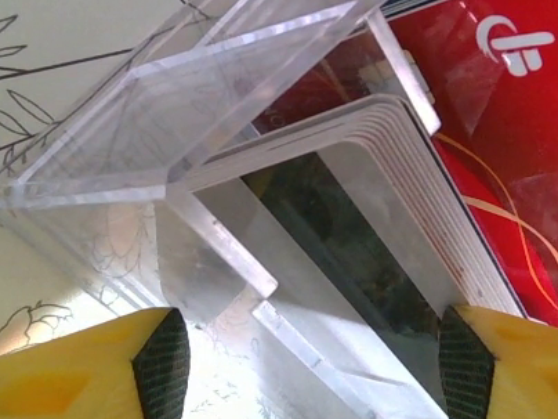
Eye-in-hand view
### What is the two-direction offset between the gripper axis and the red card at [533, 147] in inches? Reply in plain English.
The gripper is lined up with the red card at [533, 147] once it moves 1.5 inches right and 1.2 inches up.

### How far left/right must the TCP travel to sit in line with the pale grey slotted stand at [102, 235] in inches? Reply in plain English.
In the left-right direction, the pale grey slotted stand is displaced from the claw by 1.5 inches left.

### What is the forward (approach-axis) distance from the jaw tips to the pale grey slotted stand in inches? Reply in plain English.
The gripper's remaining advance to be level with the pale grey slotted stand is 0.3 inches.

### Determine the axial distance between the fingertips and the red card at [533, 147]. Answer in inches. Reply in plain English.
The along-axis distance from the fingertips to the red card at [533, 147] works out to 0.4 inches.

### In the gripper frame, how far must I translate up or down so I'm aligned with the pale grey slotted stand in inches? Reply in plain English.
Looking through the wrist camera, the vertical separation between the gripper's forward line and the pale grey slotted stand is 0.6 inches up.

